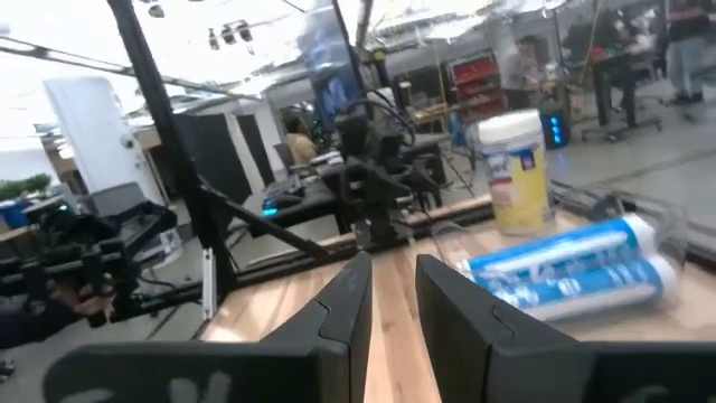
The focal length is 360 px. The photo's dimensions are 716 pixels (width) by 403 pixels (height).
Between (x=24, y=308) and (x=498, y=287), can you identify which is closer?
(x=498, y=287)

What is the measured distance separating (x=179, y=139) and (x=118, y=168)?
3.62 meters

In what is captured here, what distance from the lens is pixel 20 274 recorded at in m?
0.62

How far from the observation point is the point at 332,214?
3.953 feet

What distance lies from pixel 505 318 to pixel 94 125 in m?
4.49

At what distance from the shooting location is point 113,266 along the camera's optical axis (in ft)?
2.56

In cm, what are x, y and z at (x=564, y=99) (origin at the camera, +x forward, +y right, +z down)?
(436.0, 247.7, -125.3)

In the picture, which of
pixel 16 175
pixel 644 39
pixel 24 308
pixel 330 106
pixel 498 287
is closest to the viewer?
pixel 498 287

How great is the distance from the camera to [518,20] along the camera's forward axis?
4342 millimetres

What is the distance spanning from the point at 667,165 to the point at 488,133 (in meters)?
3.47

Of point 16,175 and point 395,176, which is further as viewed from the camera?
point 16,175

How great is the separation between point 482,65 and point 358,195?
15.195 feet

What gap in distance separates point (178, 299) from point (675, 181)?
3442 millimetres

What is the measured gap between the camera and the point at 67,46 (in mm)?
3482

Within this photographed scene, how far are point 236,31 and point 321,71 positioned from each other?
3.89 meters

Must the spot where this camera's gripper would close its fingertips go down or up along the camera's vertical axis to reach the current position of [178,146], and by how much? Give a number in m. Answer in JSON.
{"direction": "up", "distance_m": 0.135}

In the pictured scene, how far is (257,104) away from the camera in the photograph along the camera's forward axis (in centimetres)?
485.1

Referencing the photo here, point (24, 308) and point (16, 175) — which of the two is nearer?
point (24, 308)

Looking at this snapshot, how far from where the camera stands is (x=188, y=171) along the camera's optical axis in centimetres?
75.4

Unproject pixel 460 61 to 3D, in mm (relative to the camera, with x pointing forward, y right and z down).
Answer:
(4662, 1302, -1823)

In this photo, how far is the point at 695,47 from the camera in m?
3.74

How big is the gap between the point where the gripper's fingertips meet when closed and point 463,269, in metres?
0.37

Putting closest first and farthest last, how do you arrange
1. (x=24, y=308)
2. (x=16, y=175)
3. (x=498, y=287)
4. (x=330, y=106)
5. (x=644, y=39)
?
(x=498, y=287) → (x=24, y=308) → (x=330, y=106) → (x=16, y=175) → (x=644, y=39)

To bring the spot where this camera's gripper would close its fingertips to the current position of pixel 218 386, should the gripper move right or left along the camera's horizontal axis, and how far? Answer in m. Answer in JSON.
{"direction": "left", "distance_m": 0.025}

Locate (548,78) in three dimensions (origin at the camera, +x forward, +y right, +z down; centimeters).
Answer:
(438.0, 229.8, -150.2)

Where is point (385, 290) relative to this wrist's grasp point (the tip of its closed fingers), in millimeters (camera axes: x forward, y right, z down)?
(501, 34, 127)

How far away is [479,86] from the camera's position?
4675 mm
